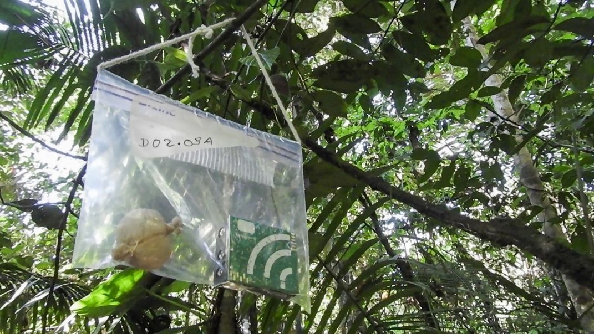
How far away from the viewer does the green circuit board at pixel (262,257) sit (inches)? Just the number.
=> 19.0
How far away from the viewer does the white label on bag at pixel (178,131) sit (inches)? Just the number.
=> 20.2
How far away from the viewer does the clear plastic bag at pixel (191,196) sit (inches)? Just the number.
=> 19.9
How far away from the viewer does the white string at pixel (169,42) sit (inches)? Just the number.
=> 20.7
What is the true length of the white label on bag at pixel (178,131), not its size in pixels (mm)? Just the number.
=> 101
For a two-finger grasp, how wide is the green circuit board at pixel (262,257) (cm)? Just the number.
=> 5.3
